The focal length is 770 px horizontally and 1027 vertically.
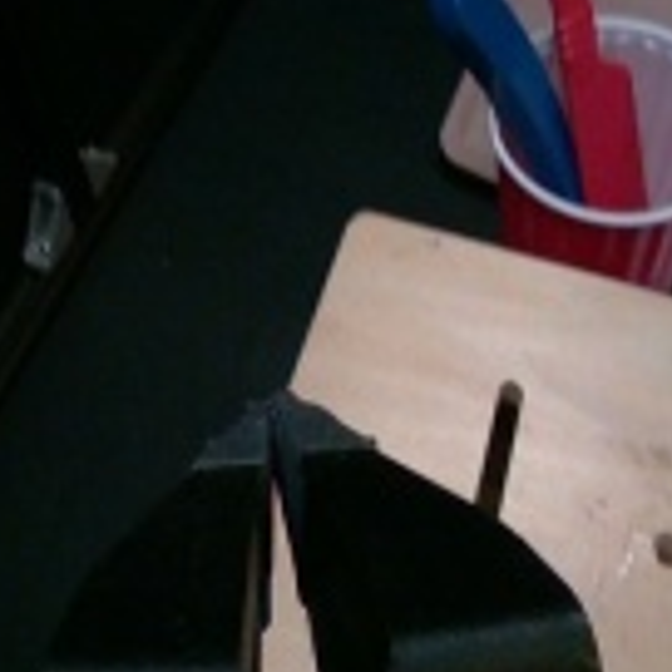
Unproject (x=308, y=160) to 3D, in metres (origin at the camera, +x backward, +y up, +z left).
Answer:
(-0.537, 0.092, 0.019)

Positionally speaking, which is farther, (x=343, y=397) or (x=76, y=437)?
(x=76, y=437)

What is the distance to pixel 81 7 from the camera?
473 mm

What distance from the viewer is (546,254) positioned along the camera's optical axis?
0.351 m

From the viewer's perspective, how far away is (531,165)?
0.349 m

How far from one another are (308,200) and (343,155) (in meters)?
0.037

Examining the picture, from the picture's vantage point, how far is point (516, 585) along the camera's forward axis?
0.082 m

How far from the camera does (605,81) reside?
34.7cm

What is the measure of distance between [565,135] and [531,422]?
0.410ft

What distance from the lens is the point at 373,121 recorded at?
548mm

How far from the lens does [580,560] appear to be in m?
0.249

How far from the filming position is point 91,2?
1.581ft

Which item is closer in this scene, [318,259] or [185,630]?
[185,630]

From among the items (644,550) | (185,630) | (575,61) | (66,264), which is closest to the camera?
(185,630)

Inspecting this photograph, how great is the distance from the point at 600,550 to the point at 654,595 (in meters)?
0.017

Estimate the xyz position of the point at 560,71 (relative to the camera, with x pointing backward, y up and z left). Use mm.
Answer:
(-354, 89, -100)

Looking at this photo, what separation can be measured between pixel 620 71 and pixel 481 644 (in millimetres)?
314

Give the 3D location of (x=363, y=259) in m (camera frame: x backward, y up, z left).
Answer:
(-0.309, 0.023, -0.010)

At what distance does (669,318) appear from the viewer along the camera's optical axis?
291 mm

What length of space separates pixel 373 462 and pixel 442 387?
0.562ft

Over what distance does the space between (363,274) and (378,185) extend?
22.3 centimetres

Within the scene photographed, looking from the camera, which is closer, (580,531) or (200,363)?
(580,531)

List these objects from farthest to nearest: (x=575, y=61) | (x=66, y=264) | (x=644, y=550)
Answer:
(x=66, y=264)
(x=575, y=61)
(x=644, y=550)
